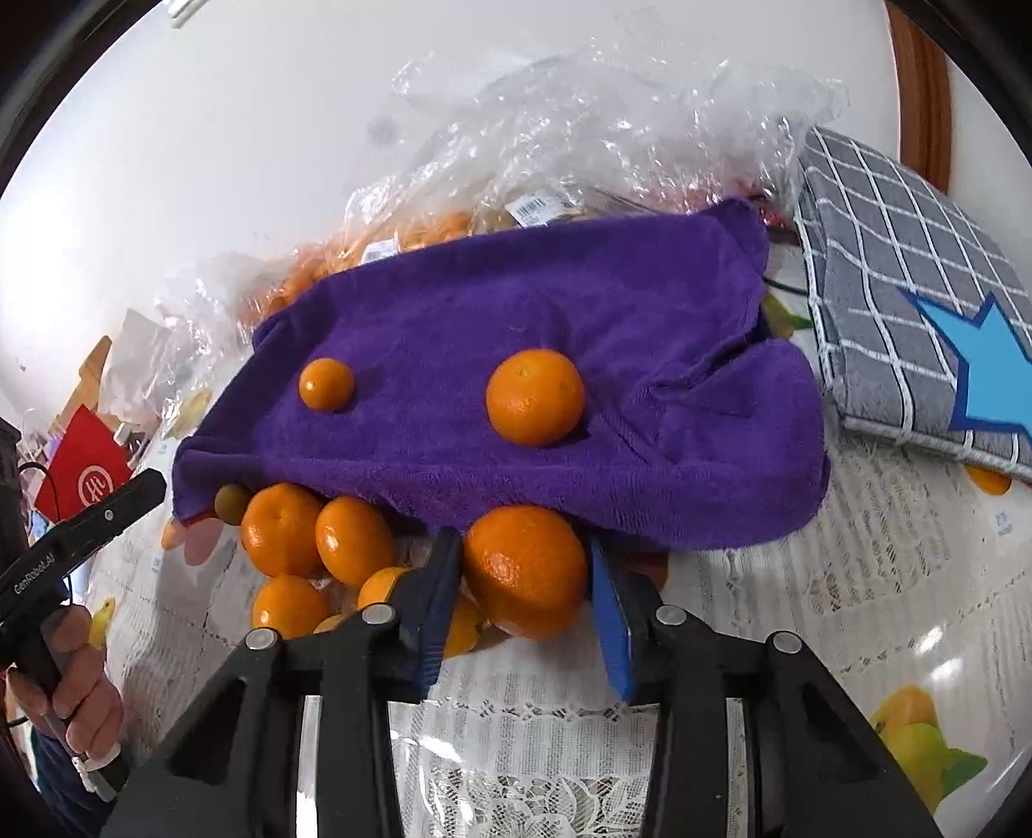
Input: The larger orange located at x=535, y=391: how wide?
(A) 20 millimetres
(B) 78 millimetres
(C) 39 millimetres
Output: C
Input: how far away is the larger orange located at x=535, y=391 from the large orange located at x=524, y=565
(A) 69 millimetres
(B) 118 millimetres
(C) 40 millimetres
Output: A
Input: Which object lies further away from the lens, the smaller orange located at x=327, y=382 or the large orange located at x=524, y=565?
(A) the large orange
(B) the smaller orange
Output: B
